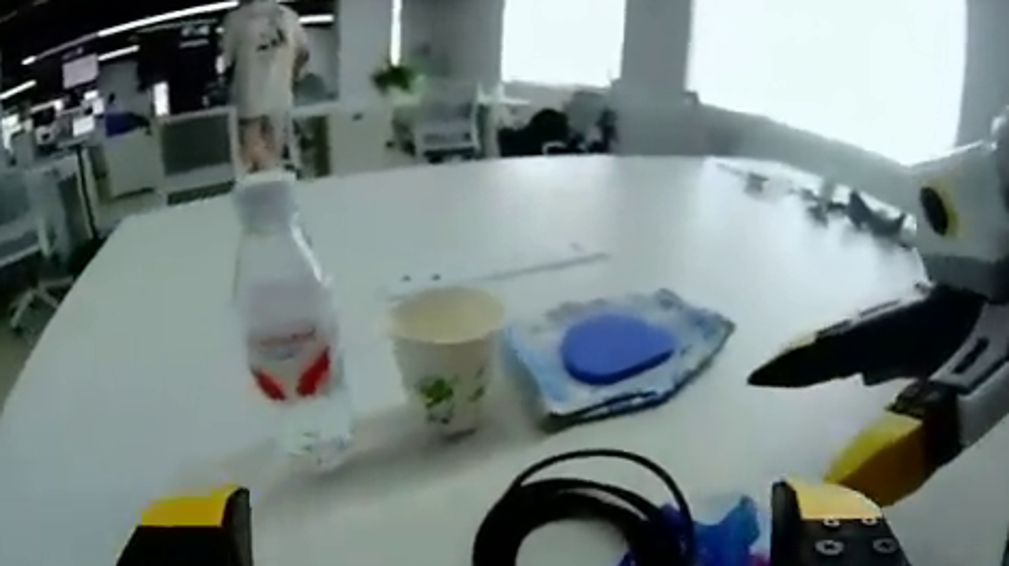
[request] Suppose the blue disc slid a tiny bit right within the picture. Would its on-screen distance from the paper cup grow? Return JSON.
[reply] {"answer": "yes"}
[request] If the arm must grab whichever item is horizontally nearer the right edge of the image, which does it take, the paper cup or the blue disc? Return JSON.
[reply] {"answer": "the blue disc"}
